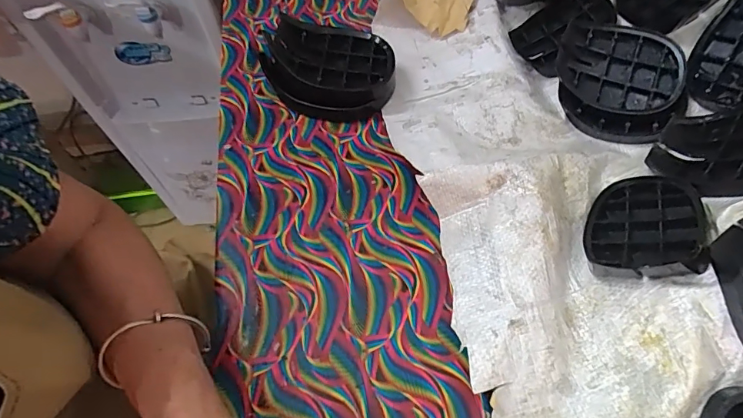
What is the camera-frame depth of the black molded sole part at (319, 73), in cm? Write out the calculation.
Opposite edges: (258, 54), (395, 86)
Physical size across the line of sight ≈ 14.4 cm
Size in pixels = sqrt((395 - 258)^2 + (86 - 54)^2) = 141 px
Focal length ≈ 450 px
Depth = focal length * physical size / size in pixels = 450 * 14.4 / 141 = 46.0 cm
